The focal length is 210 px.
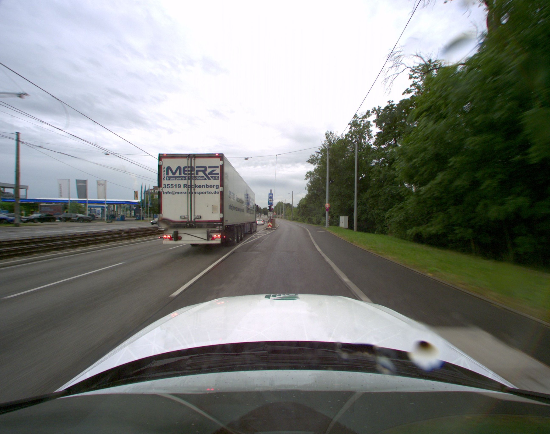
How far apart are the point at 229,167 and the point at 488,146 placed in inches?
364

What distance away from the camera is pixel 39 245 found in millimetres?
11630

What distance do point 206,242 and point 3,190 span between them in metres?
62.8

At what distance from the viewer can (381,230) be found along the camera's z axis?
2526 cm

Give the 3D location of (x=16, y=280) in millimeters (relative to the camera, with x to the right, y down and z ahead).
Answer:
(-6629, 1627, 5200)

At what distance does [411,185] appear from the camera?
10.7 meters

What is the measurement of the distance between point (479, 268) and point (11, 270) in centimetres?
1360

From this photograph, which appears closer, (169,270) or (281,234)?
(169,270)

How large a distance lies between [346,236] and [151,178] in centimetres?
1236

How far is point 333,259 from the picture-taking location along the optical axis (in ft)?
23.0

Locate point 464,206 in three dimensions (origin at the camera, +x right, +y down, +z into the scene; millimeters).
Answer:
(7907, -374, 8760)

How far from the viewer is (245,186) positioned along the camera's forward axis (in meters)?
14.6

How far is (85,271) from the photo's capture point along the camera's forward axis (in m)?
5.97

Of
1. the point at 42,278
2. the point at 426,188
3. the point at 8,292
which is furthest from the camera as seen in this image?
the point at 426,188

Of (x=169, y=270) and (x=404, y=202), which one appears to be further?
(x=404, y=202)

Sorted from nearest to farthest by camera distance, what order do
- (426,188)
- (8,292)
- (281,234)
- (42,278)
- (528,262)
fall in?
1. (8,292)
2. (42,278)
3. (426,188)
4. (528,262)
5. (281,234)

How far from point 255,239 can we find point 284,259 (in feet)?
23.6

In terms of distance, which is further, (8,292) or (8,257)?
(8,257)

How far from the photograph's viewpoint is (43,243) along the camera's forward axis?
11911mm

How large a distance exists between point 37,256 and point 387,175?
26.9m

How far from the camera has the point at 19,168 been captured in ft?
82.1

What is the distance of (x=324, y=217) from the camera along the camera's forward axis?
3852cm

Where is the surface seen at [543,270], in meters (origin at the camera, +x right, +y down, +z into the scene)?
(8.63, 1.76, 6.71)
